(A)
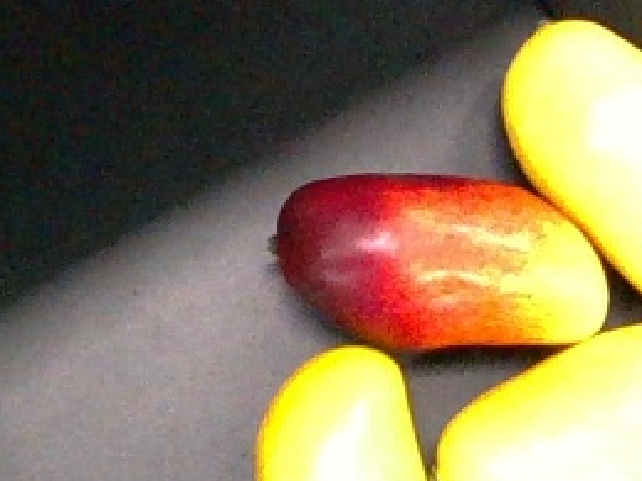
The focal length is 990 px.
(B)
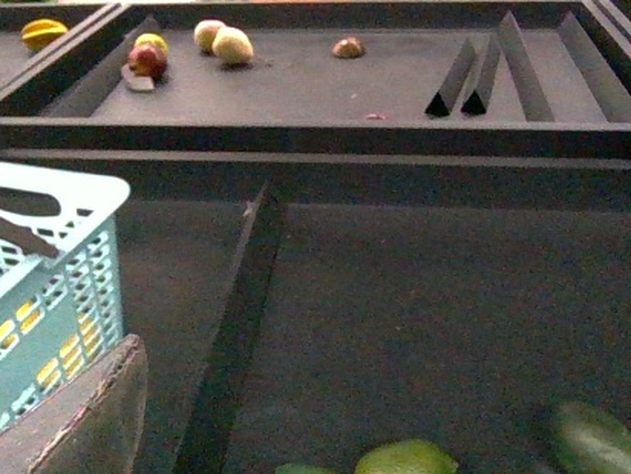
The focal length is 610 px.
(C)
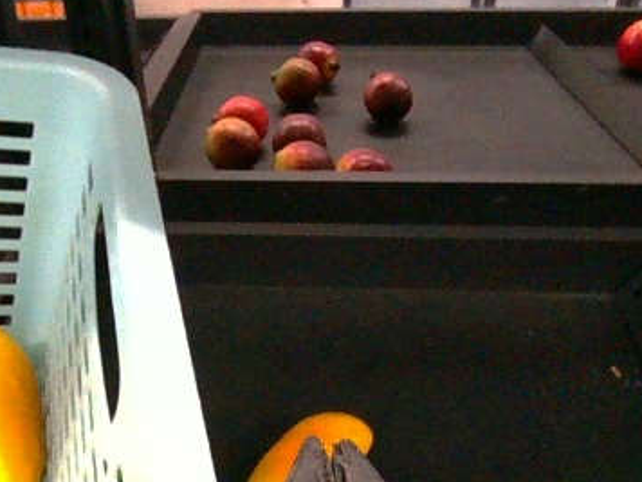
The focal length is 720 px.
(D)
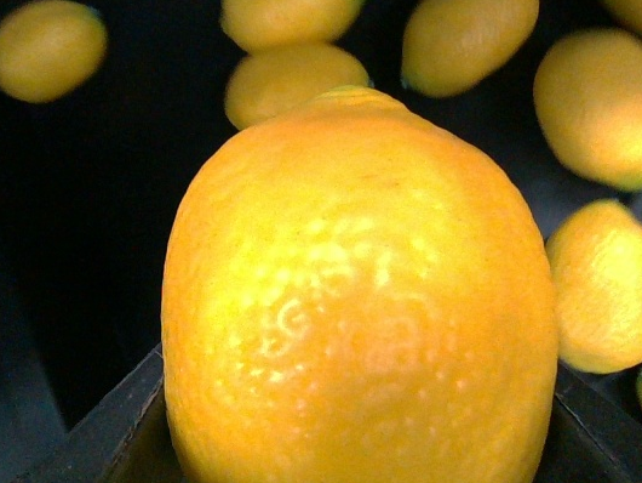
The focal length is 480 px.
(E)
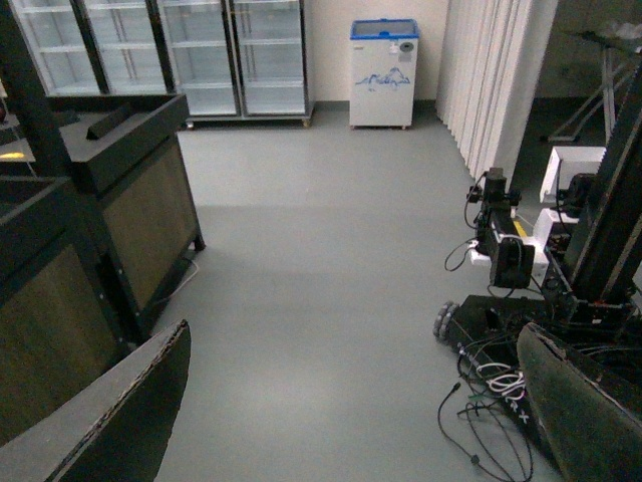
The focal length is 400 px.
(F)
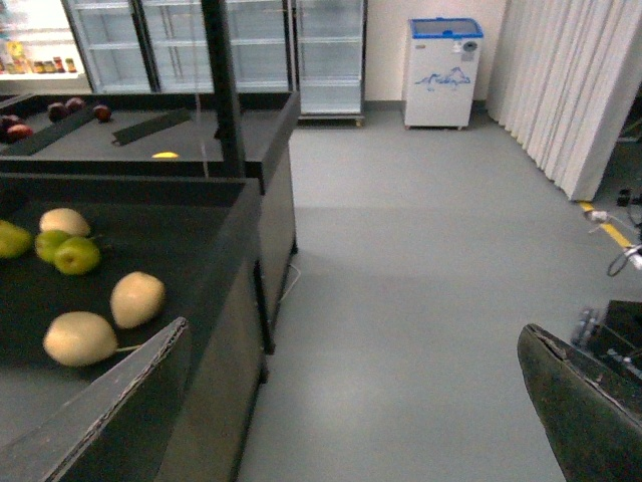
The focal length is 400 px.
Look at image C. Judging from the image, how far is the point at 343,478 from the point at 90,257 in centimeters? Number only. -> 25
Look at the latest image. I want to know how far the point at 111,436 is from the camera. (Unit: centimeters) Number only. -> 7
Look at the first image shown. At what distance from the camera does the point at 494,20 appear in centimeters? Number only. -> 44
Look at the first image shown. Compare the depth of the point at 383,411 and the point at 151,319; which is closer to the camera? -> point at 383,411
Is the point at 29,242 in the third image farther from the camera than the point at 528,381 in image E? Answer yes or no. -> Yes
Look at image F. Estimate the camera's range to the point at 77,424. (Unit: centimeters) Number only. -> 6
